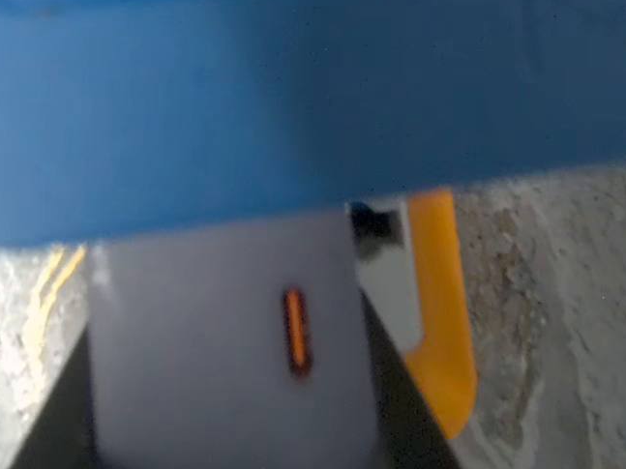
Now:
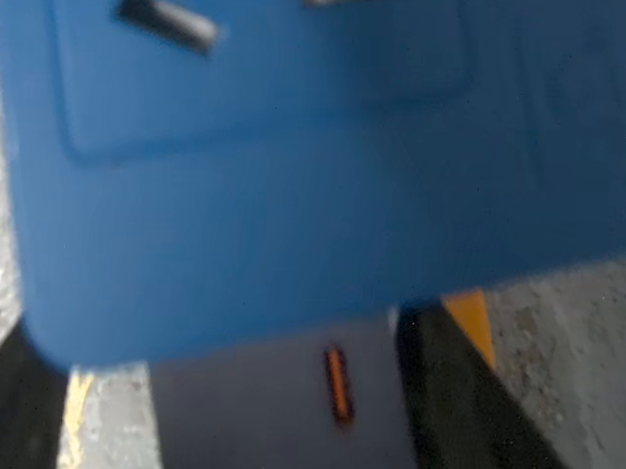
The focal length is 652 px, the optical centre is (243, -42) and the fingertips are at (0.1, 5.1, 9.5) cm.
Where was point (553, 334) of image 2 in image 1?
[534, 235]
